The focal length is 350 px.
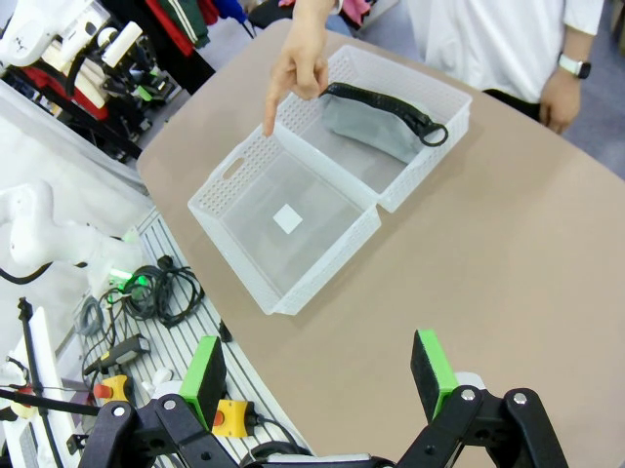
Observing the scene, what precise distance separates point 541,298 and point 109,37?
0.741 m

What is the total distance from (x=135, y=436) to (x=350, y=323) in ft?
1.380

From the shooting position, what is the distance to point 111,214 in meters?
1.879

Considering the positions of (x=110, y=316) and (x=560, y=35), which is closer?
(x=560, y=35)

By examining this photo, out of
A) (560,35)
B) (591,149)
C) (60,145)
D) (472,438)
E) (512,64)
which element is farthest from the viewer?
(60,145)

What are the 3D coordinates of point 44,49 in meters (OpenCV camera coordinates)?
(-0.463, -0.331, 0.417)

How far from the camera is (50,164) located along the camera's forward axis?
1.441m

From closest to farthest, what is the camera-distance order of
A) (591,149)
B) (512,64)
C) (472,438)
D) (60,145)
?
(472,438), (512,64), (591,149), (60,145)

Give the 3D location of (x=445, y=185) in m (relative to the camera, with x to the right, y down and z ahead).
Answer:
(0.199, -0.083, 0.503)

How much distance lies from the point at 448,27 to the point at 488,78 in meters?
0.124

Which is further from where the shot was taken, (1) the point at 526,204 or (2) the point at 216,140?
(2) the point at 216,140

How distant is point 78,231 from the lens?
0.755 meters

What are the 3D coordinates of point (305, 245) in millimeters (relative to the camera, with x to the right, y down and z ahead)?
(-12, 7, 567)

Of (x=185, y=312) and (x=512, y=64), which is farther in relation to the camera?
(x=185, y=312)

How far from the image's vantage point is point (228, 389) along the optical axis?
683 mm

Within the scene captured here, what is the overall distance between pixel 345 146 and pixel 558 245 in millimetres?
384

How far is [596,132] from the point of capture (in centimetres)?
123.1

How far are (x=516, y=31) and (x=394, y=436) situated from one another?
0.658 m

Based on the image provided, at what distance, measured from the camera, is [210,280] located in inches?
24.70

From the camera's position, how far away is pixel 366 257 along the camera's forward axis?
1.693 ft

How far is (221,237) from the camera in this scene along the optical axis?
595 mm

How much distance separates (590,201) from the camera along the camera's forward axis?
0.394 meters

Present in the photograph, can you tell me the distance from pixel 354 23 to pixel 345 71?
5.600 feet
